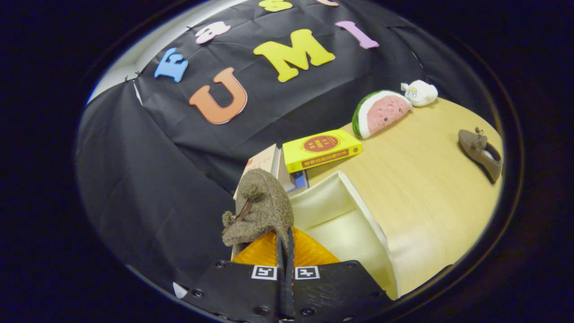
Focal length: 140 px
Operator: How much farther off is pixel (263, 135) than the yellow book seen at (321, 148)?
A: 15.1 cm
B: 30.0 cm
Robot: B
Operator: How far is it from the open cream storage box seen at (340, 211) over to the watermelon-slice plush seen at (380, 112)?
A: 20.6 cm
B: 42.3 cm
Robot: B
Operator: From this vantage point, how far off is pixel (244, 107)?
A: 69.3 cm
B: 34.9 cm
Robot: A
Operator: Depth of the watermelon-slice plush seen at (380, 112) minus depth of the open cream storage box seen at (340, 211)?
A: 9.9 cm
B: 14.5 cm
Robot: B
Operator: distance camera pixel (172, 197)
A: 31.4 cm
B: 112.7 cm
C: 16.5 cm
D: 59.5 cm
Robot: D
Operator: Estimate the real-world distance between pixel (302, 142) and the yellow book seen at (321, 148).
A: 6.5 cm
B: 9.5 cm
Robot: B
Operator: Work out whether pixel (219, 172) or pixel (382, 169) is the more distant one.
A: pixel (382, 169)
B: pixel (219, 172)
Robot: B
Operator: Could you figure out which of pixel (302, 142) and pixel (169, 156) is farther away?
A: pixel (169, 156)
B: pixel (302, 142)
Robot: A
